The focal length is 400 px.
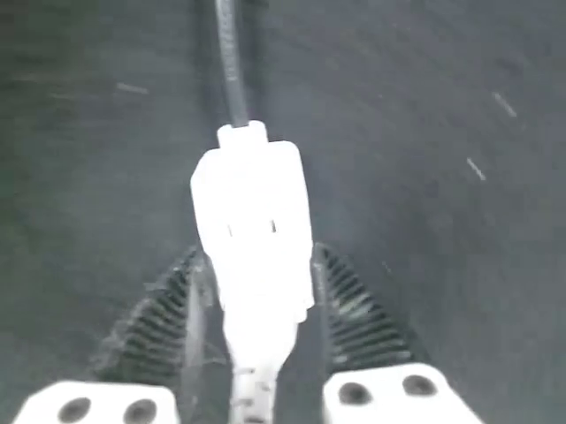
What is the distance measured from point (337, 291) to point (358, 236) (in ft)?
0.120

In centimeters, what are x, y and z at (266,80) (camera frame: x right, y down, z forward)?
(-0.3, -3.6, 11.4)

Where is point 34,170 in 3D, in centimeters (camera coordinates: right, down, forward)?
(-7.0, -1.0, 11.7)

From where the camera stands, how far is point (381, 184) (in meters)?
0.130

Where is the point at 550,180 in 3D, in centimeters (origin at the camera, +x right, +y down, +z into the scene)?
(9.2, -0.9, 13.6)

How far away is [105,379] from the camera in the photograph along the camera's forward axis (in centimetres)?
7.8

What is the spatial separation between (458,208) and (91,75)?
12.0 centimetres

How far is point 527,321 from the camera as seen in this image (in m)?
0.158

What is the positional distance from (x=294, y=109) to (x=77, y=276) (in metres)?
0.087

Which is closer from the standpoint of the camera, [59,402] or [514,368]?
[59,402]

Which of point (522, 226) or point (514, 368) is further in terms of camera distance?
point (514, 368)

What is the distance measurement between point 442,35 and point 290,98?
0.046 m

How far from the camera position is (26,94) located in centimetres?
10.9

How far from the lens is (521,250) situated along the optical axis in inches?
5.71

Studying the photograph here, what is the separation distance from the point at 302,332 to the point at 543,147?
10.3 centimetres

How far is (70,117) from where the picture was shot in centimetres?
11.3

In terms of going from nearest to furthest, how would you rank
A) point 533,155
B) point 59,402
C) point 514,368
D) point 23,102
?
point 59,402 → point 23,102 → point 533,155 → point 514,368

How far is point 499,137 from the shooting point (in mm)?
128

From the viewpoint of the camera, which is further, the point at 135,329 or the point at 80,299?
the point at 80,299

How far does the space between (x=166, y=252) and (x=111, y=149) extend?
0.036 meters

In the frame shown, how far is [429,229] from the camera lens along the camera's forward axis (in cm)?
13.8

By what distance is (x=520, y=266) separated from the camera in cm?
14.8

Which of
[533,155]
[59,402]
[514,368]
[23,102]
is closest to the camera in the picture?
[59,402]
